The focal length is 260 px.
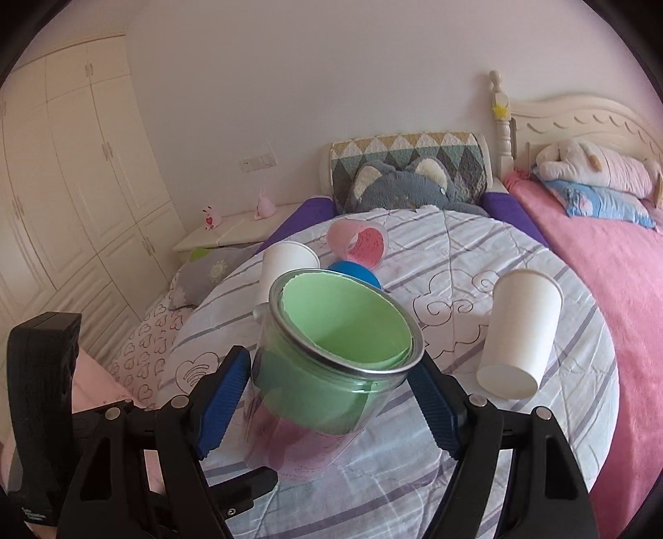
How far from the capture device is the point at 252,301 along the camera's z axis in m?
0.337

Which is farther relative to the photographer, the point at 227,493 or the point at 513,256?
the point at 513,256

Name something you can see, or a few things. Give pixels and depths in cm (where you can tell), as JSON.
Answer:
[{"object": "pink bed", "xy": [601, 270]}, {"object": "clear can-shaped cup", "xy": [331, 353]}, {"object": "grey plush", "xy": [406, 186], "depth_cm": 84.5}]

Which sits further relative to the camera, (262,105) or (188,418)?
(262,105)

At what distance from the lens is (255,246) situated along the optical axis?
3.762 feet

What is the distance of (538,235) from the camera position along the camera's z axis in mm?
524

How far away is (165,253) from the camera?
1.739 metres

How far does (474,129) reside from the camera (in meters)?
0.863

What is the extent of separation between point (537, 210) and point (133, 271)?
229.9cm

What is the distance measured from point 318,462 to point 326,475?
0.050 meters

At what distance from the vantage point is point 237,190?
4.948 ft

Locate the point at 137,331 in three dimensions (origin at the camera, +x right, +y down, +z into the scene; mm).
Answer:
(-1078, 268, 1148)

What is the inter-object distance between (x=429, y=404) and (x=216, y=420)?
0.076 m

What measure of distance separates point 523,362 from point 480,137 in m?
1.121

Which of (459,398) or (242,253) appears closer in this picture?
(459,398)

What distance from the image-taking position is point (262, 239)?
1184mm

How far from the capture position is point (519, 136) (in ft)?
2.482

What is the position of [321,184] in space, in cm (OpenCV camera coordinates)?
(-2.3, -45.3, 110.5)
